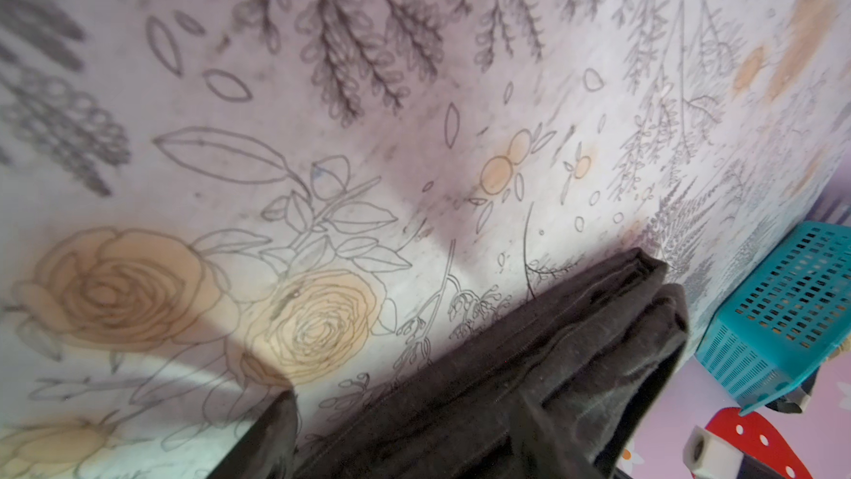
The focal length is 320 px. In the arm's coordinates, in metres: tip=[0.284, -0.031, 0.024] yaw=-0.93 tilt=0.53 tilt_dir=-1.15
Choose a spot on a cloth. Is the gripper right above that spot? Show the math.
Cloth: at (583, 351)
Going straight down, the gripper lands at: (376, 360)
Gap right in the image ≈ 0.083 m
Gap up in the image ≈ -0.022 m (as if seen from straight overhead; perspective puts the point's pixel above the landing spot)
Image right, in the arm's axes = (cos(yaw), sin(yaw)) = (cos(-0.93), sin(-0.93)) = (0.598, -0.802)
Image up, in the arm's axes = (-sin(yaw), cos(yaw)) = (0.802, 0.598)
Move = gap right × image right + gap up × image up = 0.083 × (0.598, -0.802) + (-0.022) × (0.802, 0.598) = (0.032, -0.080) m
Target = tip + move = (0.284, -0.031) + (0.032, -0.080) = (0.316, -0.111) m
Distance to move = √(0.032² + (-0.080)²) = 0.086 m
Lined up (within 0.02 m)? 0.086 ≥ 0.02, so no
